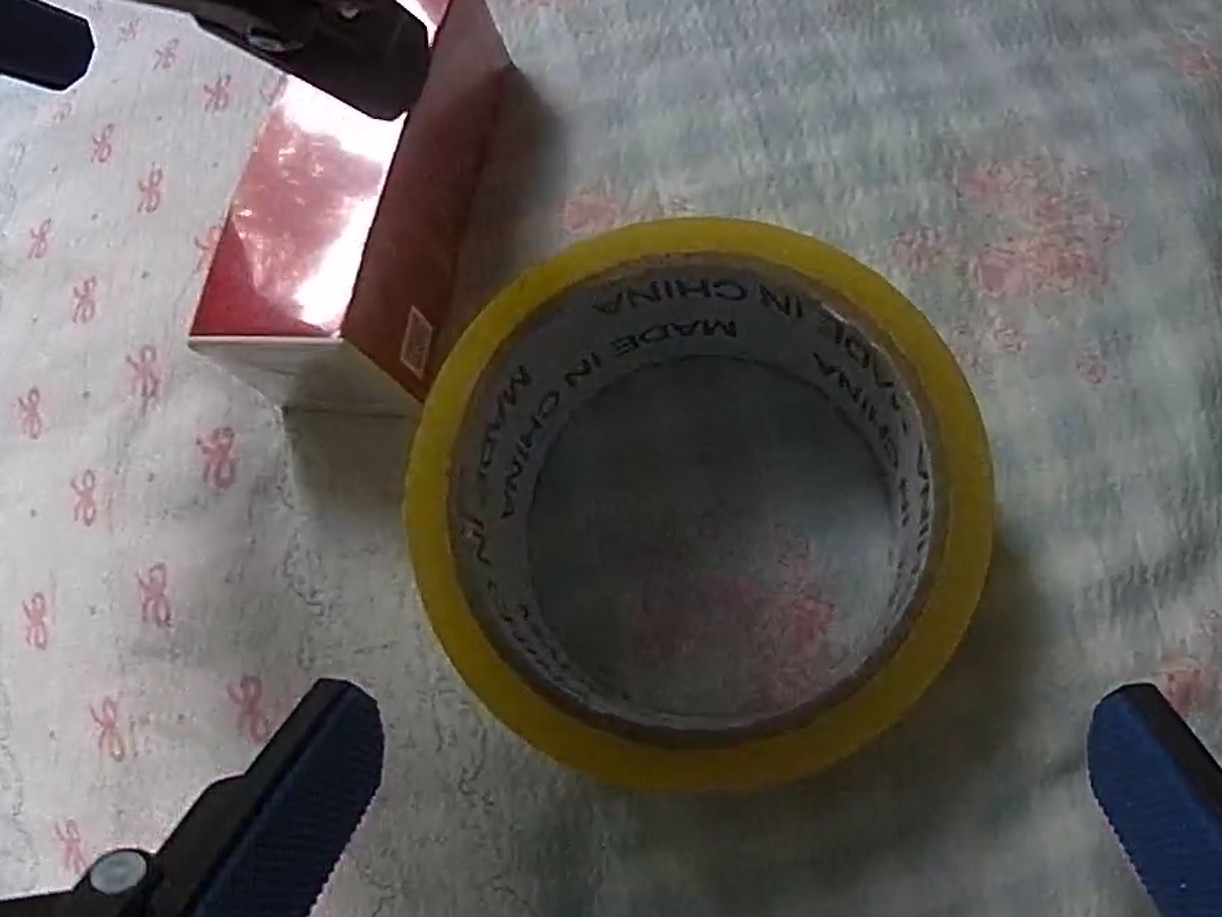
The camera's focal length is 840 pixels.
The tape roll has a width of 9.3 cm.
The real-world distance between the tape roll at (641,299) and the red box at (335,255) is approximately 6.0 cm.
